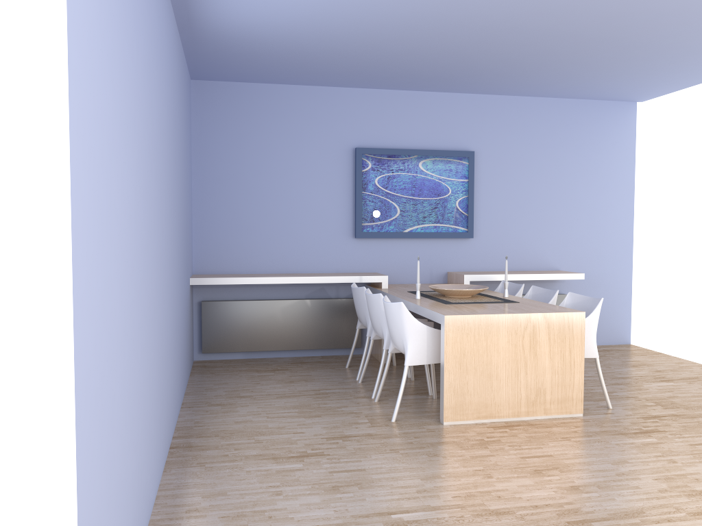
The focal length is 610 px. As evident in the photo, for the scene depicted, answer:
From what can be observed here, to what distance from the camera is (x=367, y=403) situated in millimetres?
4459

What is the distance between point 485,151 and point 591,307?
2.43m

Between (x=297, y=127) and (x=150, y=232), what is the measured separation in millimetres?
3483

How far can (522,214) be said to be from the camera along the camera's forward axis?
256 inches

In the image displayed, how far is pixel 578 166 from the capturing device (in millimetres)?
6609

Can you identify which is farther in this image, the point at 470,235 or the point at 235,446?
the point at 470,235

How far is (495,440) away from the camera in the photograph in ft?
12.1

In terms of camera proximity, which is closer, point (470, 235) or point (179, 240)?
point (179, 240)

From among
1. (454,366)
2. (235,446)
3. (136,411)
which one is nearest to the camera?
(136,411)

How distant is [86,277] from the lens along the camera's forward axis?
59.7 inches

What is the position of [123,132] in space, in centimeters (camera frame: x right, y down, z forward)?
(-77, -44, 205)

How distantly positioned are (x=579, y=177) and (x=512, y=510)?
4.72 metres

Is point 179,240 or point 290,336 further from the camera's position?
point 290,336

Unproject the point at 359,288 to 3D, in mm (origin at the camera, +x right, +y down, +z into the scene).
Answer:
(73, 220, 5206)

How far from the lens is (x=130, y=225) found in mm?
2196

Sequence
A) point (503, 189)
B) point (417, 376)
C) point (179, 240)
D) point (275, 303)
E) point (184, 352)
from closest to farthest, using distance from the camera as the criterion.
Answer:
1. point (179, 240)
2. point (184, 352)
3. point (417, 376)
4. point (275, 303)
5. point (503, 189)

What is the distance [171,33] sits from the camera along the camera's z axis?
386 centimetres

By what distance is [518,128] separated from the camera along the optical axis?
254 inches

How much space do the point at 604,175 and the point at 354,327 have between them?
3.24 m

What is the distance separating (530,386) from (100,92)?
3303mm

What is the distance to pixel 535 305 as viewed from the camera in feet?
14.7

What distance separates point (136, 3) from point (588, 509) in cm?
289

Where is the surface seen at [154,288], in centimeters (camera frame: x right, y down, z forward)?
(-93, 12, 288)
